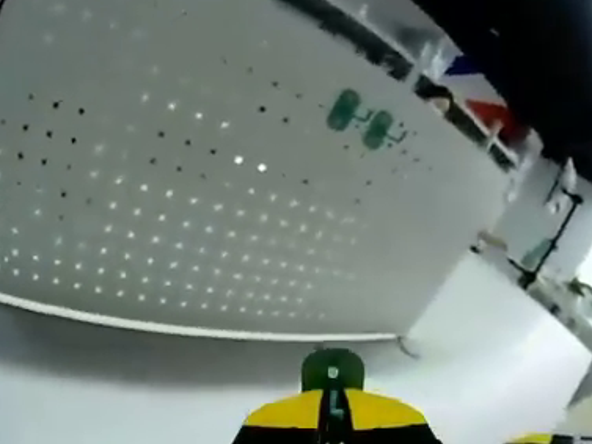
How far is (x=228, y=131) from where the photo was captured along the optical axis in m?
0.291

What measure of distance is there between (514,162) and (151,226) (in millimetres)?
4594

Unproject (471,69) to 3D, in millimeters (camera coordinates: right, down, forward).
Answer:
(2096, -1900, 3364)

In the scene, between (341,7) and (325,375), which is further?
(341,7)

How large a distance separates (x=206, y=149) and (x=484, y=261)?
2.033 m

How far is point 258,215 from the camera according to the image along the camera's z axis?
35.0 cm

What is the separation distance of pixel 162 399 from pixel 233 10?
371mm

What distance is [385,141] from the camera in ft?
1.181

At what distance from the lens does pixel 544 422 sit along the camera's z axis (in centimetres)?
48.7

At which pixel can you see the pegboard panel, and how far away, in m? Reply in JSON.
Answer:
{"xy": [182, 179], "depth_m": 0.298}

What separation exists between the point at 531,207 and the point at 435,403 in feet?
15.739

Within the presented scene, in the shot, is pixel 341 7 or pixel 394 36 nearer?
pixel 341 7

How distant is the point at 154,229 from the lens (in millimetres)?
311

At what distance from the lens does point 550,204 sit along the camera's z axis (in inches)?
65.81

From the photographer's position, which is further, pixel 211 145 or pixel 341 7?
pixel 341 7

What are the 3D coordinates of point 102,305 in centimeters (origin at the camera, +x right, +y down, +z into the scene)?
(-22.3, 9.1, 32.7)

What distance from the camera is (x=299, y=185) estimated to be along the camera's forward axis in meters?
0.349

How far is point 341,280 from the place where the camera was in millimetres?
451
